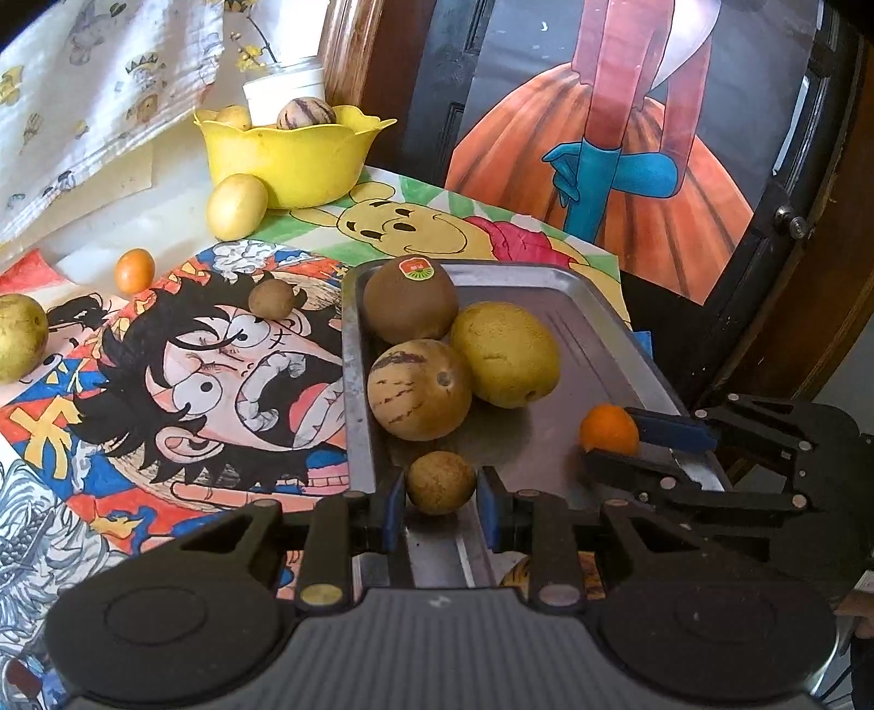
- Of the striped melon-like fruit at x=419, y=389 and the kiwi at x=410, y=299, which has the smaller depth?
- The striped melon-like fruit is nearer the lens.
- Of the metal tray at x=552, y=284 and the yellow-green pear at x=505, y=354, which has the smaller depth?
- The yellow-green pear is nearer the lens.
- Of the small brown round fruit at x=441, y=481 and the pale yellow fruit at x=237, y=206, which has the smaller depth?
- The small brown round fruit is nearer the lens.
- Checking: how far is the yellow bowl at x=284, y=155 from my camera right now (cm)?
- It's about 29.9 cm away.
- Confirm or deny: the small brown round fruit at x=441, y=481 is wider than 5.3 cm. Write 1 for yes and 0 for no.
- 0
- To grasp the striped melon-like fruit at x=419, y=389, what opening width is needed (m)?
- About 0.049 m, judging by the image.
